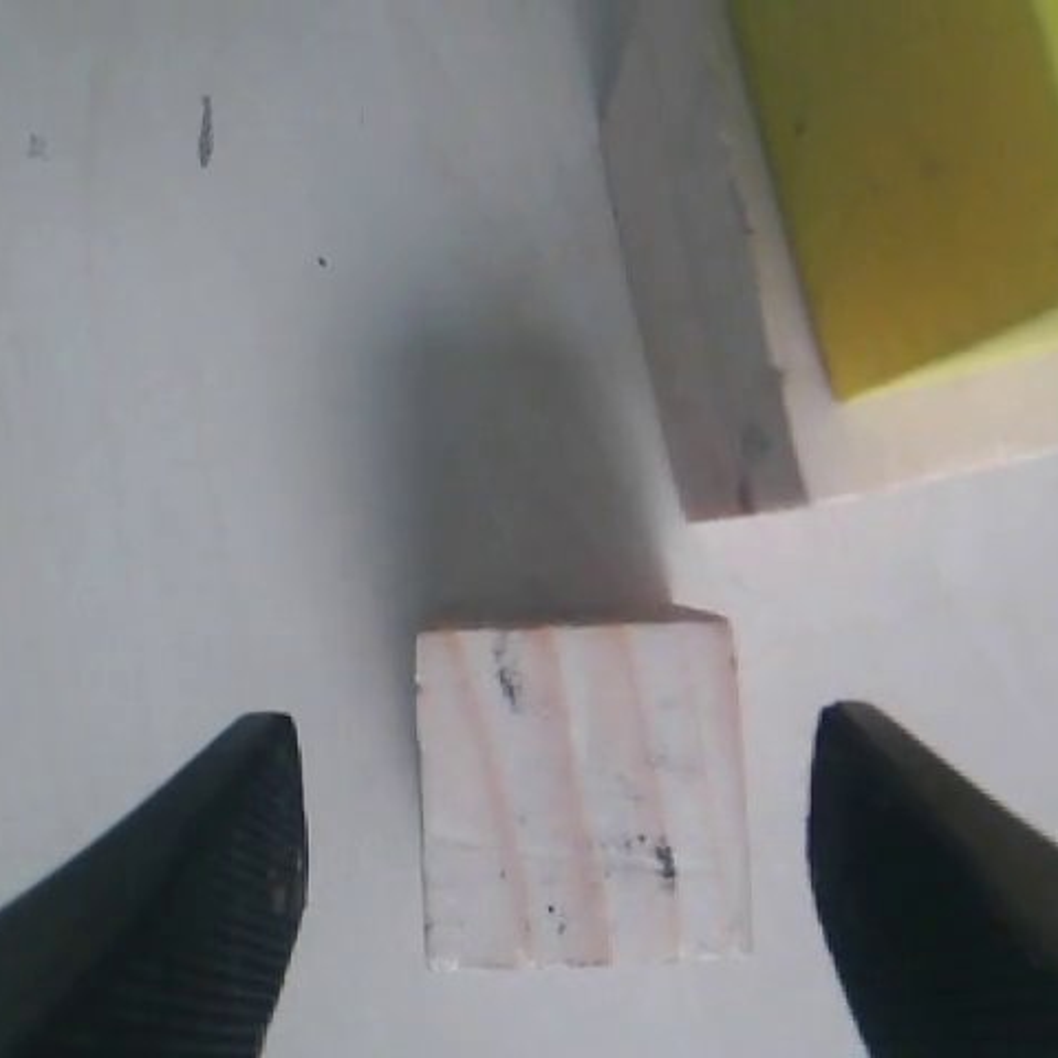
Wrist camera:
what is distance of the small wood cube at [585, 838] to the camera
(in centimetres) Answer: approx. 15.4 centimetres
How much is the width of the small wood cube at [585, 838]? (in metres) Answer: approx. 0.045 metres
